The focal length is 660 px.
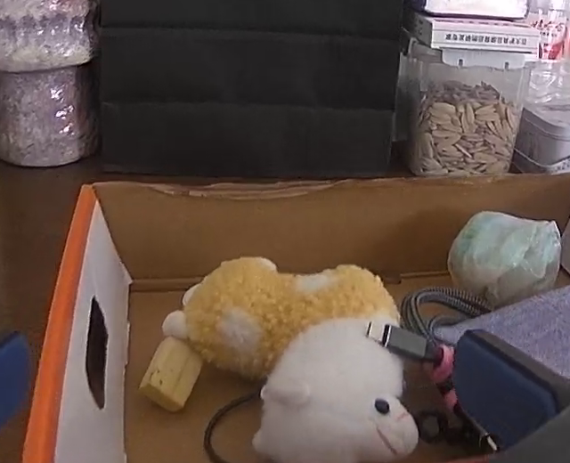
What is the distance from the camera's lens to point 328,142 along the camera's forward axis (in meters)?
0.569

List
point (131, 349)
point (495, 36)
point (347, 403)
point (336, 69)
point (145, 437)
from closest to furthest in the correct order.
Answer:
point (347, 403), point (145, 437), point (131, 349), point (495, 36), point (336, 69)

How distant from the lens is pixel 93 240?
1.098ft

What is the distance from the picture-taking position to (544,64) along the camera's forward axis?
61.5cm

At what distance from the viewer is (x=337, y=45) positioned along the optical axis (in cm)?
53.4

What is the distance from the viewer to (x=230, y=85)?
548 mm

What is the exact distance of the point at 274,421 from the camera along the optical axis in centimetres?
24.4

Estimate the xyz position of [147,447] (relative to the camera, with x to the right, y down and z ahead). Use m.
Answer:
(-0.059, 0.097, 0.280)

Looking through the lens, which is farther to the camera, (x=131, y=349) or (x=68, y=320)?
(x=131, y=349)

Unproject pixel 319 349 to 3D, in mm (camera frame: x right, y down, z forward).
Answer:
(14, 48, 267)

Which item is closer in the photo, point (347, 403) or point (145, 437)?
point (347, 403)

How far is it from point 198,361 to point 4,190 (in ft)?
0.992

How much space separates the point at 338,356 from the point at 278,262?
0.145 metres

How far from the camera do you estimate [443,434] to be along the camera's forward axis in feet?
0.870

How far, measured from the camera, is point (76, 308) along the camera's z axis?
10.54 inches

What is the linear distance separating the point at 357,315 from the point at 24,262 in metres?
0.243

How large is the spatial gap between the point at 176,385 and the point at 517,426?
0.211m

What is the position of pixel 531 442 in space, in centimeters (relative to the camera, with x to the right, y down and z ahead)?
(3.2, 2.7, 7.9)

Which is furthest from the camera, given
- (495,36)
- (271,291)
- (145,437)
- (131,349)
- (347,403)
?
(495,36)

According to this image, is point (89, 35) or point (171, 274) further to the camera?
point (89, 35)

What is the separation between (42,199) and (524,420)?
0.469 meters

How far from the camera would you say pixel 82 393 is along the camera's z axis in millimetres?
242

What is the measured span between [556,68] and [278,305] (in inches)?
18.19
